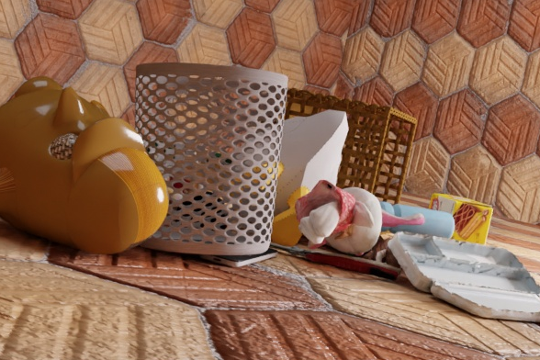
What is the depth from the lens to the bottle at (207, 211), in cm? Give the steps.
Edge pixels: (169, 212), (238, 218)
Actual size across the line of sight ≈ 8.6 cm
Size in pixels = √((238 − 169)² + (218 − 212)²) = 69 px
Focal length ≈ 840 px
Depth = focal length × actual size ÷ size in pixels = 840 × 8.6 ÷ 69 = 104.7 cm
